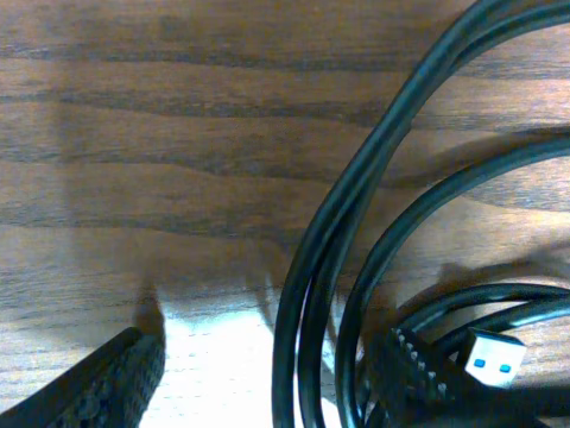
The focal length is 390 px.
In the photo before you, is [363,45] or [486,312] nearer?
[363,45]

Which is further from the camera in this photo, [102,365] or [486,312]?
[486,312]

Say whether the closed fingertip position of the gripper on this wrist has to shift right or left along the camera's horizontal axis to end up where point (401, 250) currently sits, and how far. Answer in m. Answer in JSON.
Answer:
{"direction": "right", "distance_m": 0.033}

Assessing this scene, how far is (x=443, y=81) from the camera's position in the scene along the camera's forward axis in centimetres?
8.3

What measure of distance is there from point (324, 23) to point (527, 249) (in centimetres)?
7.3

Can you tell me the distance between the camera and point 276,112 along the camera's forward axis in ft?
0.267

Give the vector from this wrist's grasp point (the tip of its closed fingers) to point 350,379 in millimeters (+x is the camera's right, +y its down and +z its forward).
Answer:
(22, 8, 2)

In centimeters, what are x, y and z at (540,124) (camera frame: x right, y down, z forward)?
(5.7, -2.0, 8.8)

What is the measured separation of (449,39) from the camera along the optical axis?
0.261 feet

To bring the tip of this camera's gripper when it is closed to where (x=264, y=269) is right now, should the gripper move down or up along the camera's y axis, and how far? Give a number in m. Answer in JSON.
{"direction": "up", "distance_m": 0.021}

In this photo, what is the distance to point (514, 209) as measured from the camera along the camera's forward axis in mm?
94

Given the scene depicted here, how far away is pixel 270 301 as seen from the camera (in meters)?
0.094

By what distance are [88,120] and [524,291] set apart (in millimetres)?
109

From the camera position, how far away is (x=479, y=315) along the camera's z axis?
3.97 inches

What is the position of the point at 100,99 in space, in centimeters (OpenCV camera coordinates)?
(-3.8, -2.3, 7.7)

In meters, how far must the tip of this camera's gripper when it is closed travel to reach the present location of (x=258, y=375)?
0.010

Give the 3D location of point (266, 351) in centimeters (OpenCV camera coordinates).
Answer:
(-0.5, 3.5, 9.9)

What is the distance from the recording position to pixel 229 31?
76mm

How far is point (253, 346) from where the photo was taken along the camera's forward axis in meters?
0.098

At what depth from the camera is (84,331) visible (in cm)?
9.2

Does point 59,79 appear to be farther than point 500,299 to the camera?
No

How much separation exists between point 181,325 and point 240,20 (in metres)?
0.070

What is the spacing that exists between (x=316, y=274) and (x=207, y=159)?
3.5 centimetres

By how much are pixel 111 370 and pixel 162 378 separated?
2.4 cm

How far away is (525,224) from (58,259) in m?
0.111
